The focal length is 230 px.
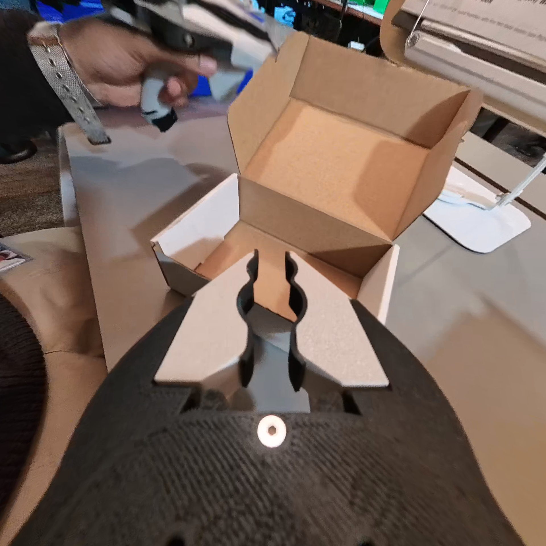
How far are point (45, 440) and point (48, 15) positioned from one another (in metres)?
0.55

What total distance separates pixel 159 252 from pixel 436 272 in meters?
0.28

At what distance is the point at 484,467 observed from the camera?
0.502ft

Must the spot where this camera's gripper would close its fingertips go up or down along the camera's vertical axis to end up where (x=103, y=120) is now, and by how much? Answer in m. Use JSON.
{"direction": "up", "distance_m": 0.200}

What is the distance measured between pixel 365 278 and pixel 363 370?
0.545ft

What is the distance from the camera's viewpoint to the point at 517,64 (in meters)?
0.20

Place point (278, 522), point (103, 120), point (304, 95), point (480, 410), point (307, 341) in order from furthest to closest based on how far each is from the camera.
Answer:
point (103, 120), point (304, 95), point (480, 410), point (307, 341), point (278, 522)

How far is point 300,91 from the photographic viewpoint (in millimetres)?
227

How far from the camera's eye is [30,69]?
0.19 m

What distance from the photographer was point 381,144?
0.22 m

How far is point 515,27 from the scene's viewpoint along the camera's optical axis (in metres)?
0.20

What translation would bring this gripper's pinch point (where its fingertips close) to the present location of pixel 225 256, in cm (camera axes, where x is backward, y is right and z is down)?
(-6.6, -4.5, -0.1)

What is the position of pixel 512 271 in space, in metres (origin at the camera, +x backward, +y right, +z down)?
(-0.271, 0.283, -0.002)

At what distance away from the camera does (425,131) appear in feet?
0.68

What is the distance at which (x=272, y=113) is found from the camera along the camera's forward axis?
213mm

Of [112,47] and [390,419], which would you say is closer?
[390,419]

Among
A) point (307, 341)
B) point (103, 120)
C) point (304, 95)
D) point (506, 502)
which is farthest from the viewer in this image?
point (103, 120)

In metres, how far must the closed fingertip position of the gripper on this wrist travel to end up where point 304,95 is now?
0.18

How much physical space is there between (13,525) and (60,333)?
0.14m

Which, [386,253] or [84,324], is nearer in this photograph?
[386,253]

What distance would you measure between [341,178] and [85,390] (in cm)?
30.5

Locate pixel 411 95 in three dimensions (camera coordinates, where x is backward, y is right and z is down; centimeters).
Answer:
(-20.0, 12.1, -15.5)

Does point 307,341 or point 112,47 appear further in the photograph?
point 112,47

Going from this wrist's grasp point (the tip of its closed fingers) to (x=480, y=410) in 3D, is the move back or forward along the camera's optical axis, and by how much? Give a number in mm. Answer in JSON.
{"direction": "forward", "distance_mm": 21}

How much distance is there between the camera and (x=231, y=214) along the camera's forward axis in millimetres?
221

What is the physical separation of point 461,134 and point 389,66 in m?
0.09

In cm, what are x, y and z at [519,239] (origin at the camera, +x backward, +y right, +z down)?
(-31.1, 33.5, -4.5)
